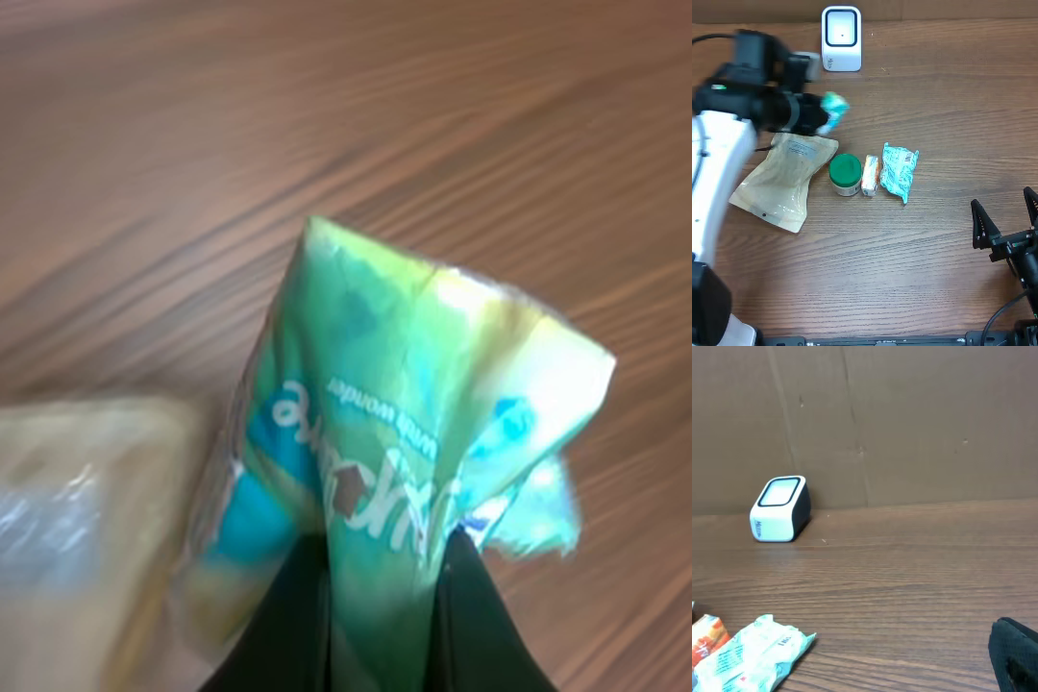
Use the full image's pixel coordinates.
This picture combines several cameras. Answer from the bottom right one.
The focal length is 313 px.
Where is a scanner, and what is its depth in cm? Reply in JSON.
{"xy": [780, 507], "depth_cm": 57.0}
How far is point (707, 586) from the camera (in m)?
0.488
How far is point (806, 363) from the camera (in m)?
0.577
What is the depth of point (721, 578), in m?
0.502
